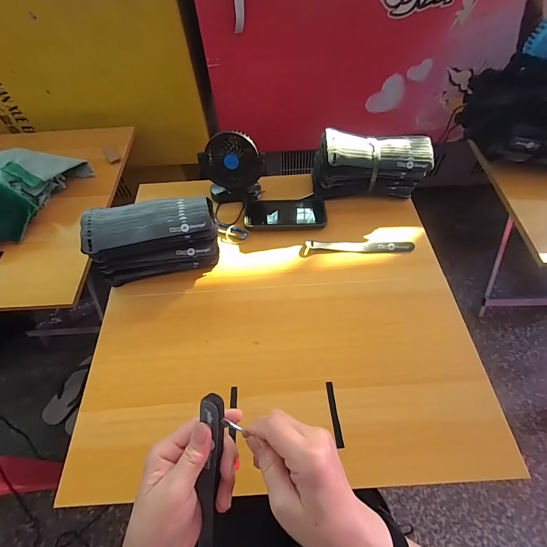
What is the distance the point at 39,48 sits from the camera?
0.842 metres

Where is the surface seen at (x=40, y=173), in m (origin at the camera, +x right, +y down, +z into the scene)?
(-0.531, -0.228, 0.701)

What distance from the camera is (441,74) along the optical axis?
2.921 ft

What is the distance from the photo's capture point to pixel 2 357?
0.969 metres

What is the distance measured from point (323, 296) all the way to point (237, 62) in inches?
27.51

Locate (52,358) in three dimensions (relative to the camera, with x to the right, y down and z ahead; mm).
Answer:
(-789, 302, 1104)

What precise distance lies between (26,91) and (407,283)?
1.158 meters

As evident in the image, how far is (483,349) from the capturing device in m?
1.040

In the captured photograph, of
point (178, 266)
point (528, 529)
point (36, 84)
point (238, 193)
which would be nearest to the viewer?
point (178, 266)

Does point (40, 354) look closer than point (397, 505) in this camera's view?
No

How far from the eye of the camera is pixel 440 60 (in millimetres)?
859

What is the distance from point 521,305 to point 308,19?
113.1cm

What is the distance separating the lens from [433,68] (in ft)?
2.872

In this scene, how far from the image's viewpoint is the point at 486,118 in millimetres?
743

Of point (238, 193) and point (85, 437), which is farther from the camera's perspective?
point (238, 193)

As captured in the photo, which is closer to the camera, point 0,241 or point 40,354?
point 0,241

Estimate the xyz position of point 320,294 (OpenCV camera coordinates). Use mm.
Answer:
(83, 38, 556)

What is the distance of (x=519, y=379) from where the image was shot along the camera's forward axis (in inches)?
38.20

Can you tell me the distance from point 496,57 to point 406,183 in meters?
0.581

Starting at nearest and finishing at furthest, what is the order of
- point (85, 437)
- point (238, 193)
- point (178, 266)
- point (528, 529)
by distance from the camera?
1. point (85, 437)
2. point (178, 266)
3. point (238, 193)
4. point (528, 529)

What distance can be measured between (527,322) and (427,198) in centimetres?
60.4

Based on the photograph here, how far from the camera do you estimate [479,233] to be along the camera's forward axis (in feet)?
3.866

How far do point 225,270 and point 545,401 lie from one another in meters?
1.039
